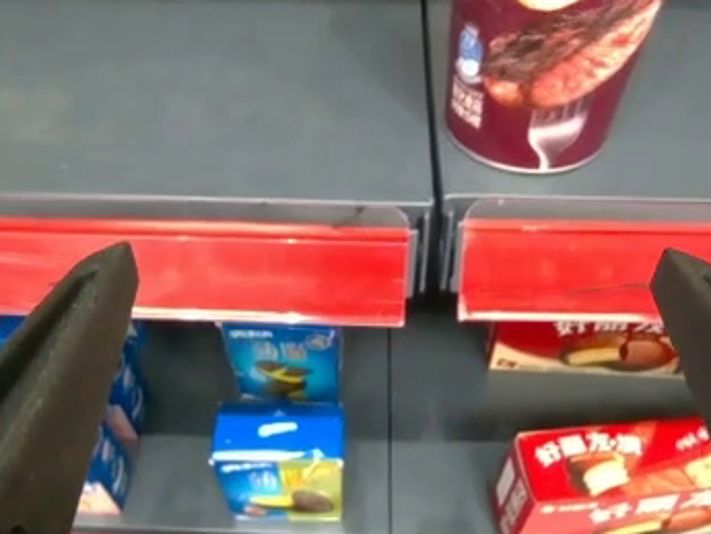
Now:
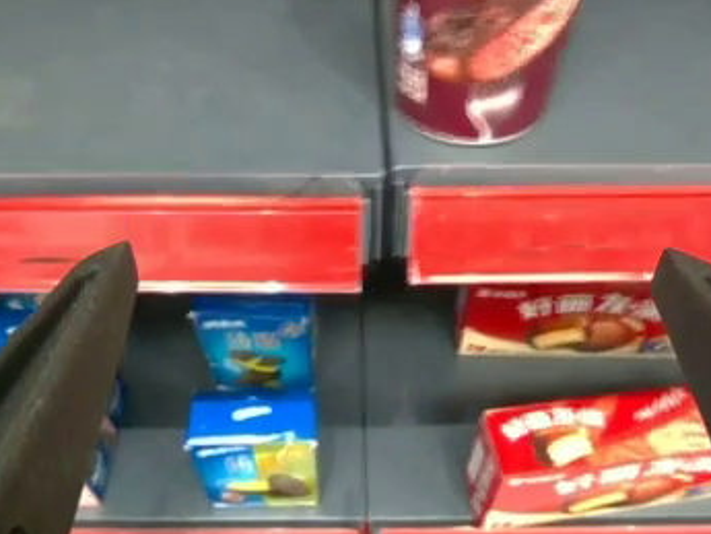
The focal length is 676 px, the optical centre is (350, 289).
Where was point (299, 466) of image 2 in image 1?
[325, 484]
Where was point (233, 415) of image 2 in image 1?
[260, 431]
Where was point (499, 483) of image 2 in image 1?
[531, 509]
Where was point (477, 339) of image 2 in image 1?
[508, 354]
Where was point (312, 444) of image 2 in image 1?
[338, 462]
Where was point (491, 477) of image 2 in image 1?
[522, 502]
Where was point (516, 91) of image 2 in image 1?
[580, 118]
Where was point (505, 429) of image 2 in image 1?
[539, 454]
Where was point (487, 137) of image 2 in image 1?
[545, 165]
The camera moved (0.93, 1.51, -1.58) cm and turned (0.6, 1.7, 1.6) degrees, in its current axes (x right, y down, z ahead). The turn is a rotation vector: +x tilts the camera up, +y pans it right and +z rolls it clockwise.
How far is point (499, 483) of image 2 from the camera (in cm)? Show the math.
Same point in image 1: (531, 509)
Lens distortion: small
With the camera's turn undone = (531, 509) rotated by (-0.6, -1.7, -1.6) degrees = (516, 510)
Parallax in y = 510 - 483 = 27 px
Pixels from centre = 510 - 289 = 221 px
Depth = (focal length · move down - pixels from centre · move ahead) / parallax = (676 · 1.51 - 221 · (-1.58)) / 27 = (1020.76 - (-349.18)) / 27 = 1369.94 / 27 = 50.7 cm
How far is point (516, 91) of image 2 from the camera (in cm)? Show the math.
Same point in image 1: (580, 118)
Lens distortion: small
With the camera's turn undone = (580, 118) rotated by (-0.6, -1.7, -1.6) degrees = (553, 121)
Parallax in x = 553 - 516 = 37 px
Pixels from centre = 553 - 350 = 203 px
Depth = (focal length · move right - pixels from centre · move ahead) / parallax = (676 · 0.93 - 203 · (-1.58)) / 37 = (628.68 - (-320.74)) / 37 = 949.42 / 37 = 25.7 cm
